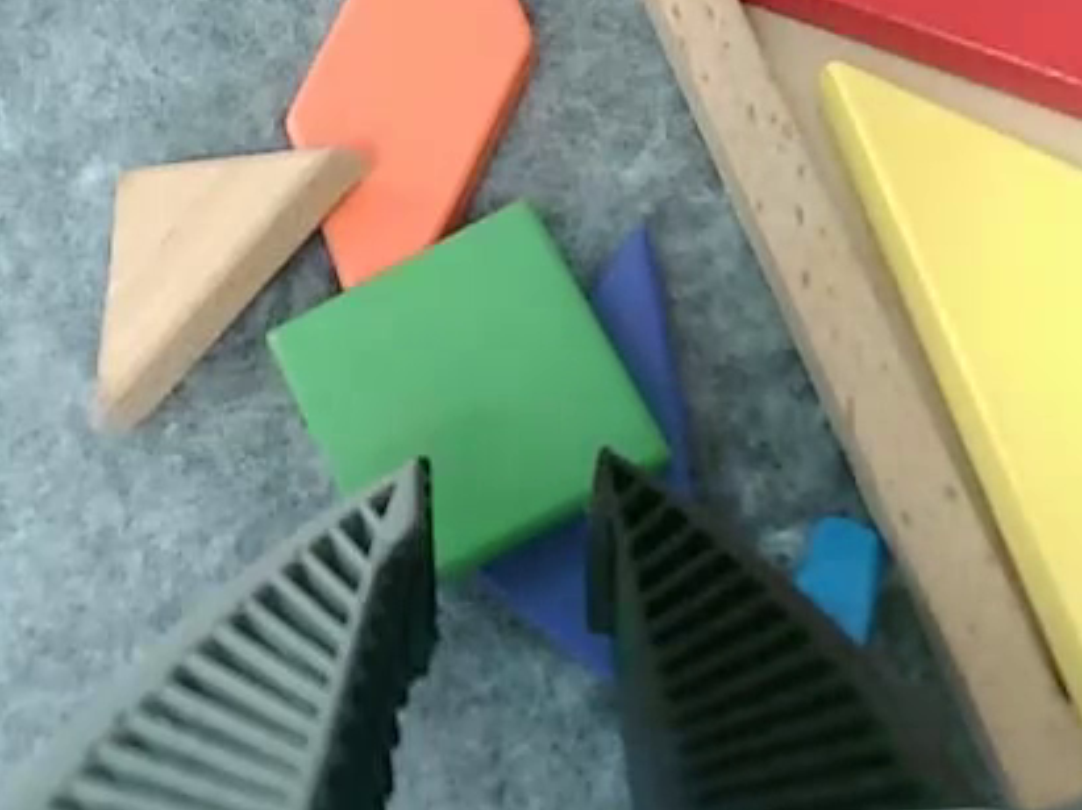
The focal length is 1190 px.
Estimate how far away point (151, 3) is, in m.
0.169
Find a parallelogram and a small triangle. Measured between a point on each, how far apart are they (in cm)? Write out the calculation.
Parallelogram: at (417, 74), depth ≈ 15.7 cm
Small triangle: at (206, 259), depth ≈ 15.3 cm
Difference across the image ≈ 3.6 cm
Depth difference = 15.7 - 15.3 = 0.4 cm
Straight-line distance = sqrt(difference across the image^2 + depth difference^2) = sqrt(3.6^2 + 0.4^2) = 3.6 cm
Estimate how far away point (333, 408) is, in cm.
13.8
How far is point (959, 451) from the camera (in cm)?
14.7
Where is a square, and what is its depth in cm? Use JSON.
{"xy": [469, 380], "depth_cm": 13.7}
